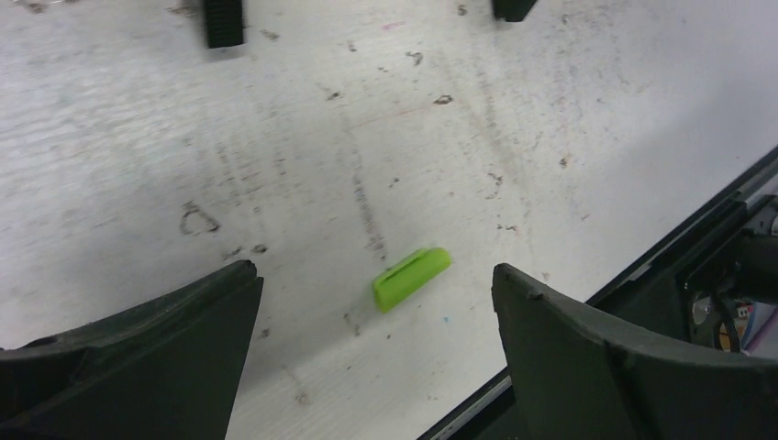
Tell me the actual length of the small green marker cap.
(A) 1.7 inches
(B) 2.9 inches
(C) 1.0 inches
(A)
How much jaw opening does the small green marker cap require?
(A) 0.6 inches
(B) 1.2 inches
(A)
